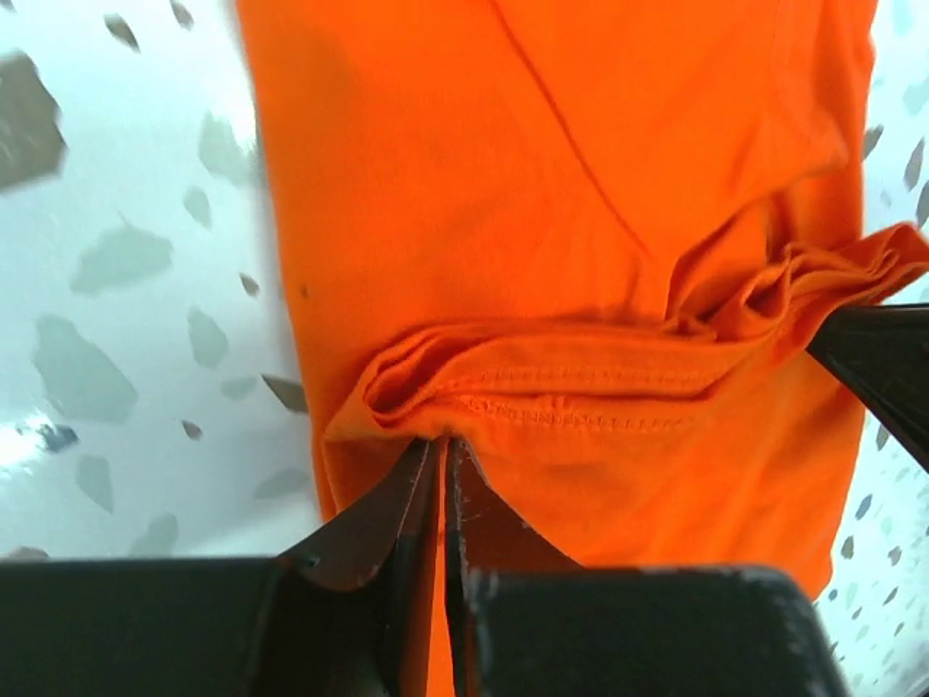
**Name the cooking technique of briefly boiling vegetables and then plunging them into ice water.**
Blanching

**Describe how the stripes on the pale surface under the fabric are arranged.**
The pale surface has no stripes; it is speckled with irregular grey and brown flecks.

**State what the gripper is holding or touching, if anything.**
The dark gripper tips at the bottom are at a raised, hemmed fold of the orange fabric and appear to be pinching it.

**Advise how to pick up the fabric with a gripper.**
Pinch a raised fold or edge of the fabric gently and lift it slowly so it doesn't slip or bunch up.

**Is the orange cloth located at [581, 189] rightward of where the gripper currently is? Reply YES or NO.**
YES.

